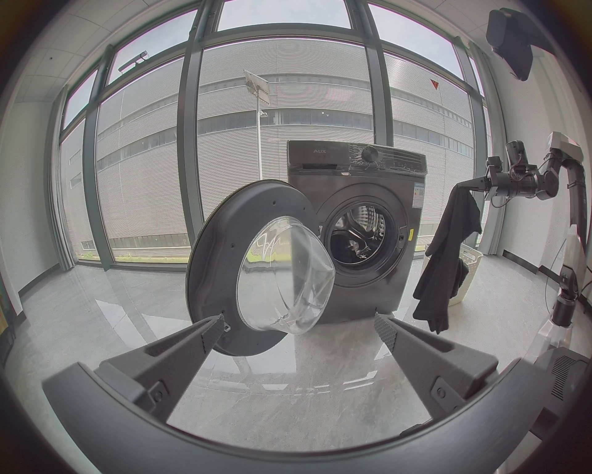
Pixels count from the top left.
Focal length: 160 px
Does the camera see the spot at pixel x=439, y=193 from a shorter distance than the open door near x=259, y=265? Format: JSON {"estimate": false}
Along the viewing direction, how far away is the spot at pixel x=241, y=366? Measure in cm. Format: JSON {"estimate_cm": 54.4}
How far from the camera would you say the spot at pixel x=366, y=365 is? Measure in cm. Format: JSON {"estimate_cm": 51.9}
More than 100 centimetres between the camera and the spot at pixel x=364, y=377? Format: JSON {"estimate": false}
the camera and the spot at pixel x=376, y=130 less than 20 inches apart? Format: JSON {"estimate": false}
